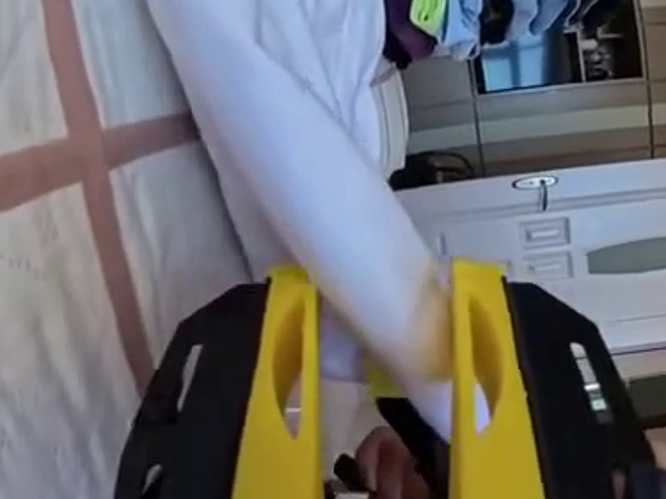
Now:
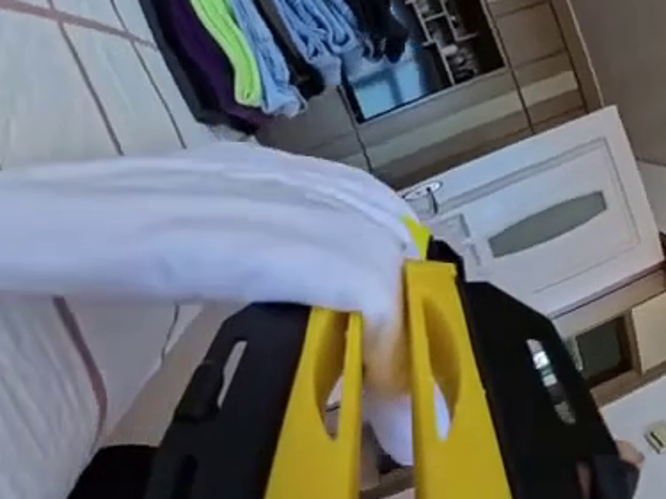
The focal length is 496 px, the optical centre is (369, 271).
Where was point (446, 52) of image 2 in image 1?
[585, 46]
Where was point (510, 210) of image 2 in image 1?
[619, 228]
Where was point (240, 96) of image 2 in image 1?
[416, 15]
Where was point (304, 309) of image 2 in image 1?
moved
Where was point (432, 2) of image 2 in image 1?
out of view
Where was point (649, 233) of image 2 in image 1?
out of view
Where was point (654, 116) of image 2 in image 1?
out of view
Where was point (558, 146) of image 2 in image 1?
out of view
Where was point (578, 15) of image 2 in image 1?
out of view
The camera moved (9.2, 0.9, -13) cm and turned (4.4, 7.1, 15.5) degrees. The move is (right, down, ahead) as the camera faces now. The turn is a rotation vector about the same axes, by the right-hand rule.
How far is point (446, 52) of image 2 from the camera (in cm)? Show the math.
In image 1: (585, 46)
Lens distortion: too large to triangulate
Estimated depth ≈ 317.9 cm
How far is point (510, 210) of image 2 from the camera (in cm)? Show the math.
In image 1: (619, 228)
Lens distortion: too large to triangulate
Estimated depth ≈ 208.2 cm
